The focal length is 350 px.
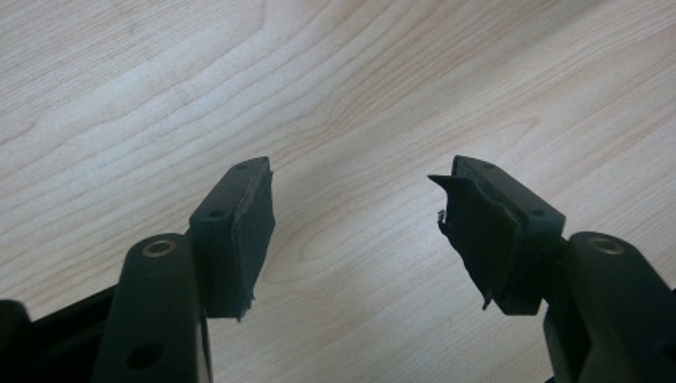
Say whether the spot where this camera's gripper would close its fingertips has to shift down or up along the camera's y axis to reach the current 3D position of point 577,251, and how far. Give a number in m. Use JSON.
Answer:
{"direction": "down", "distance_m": 0.017}

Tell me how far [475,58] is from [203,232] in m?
0.18

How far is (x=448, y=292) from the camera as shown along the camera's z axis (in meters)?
0.19

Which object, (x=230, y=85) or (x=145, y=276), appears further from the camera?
(x=230, y=85)

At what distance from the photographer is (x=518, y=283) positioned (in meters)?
0.08

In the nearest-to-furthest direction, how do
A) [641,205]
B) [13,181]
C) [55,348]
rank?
1. [55,348]
2. [13,181]
3. [641,205]

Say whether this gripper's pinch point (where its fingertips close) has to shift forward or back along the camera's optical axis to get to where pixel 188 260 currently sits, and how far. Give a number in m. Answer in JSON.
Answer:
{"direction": "back", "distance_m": 0.036}

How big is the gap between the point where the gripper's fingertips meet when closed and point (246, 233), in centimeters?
3.8

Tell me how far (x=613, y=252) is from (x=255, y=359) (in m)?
0.17

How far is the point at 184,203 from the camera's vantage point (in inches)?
7.10

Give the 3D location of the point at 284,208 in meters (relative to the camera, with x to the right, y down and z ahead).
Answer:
(-0.028, 0.009, 0.184)

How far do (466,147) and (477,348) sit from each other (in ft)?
0.36

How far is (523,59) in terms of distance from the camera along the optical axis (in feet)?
0.65

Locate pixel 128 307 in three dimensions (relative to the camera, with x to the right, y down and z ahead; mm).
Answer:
(-37, 20, 60)

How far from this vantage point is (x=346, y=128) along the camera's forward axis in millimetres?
189

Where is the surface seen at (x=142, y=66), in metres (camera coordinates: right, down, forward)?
(-0.103, -0.066, 0.182)

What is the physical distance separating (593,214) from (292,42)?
0.644ft

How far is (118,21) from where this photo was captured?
182 millimetres

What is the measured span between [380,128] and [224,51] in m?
0.09

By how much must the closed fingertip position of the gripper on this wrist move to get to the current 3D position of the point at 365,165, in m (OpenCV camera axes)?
(0.010, -0.010, 0.081)

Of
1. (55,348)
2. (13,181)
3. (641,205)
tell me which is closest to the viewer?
(55,348)

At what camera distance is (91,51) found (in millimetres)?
180

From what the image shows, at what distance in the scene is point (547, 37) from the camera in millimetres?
200

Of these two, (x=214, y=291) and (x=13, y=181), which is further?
(x=13, y=181)

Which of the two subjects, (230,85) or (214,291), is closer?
(214,291)

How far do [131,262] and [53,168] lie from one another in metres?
0.15

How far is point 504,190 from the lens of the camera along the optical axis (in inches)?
3.44
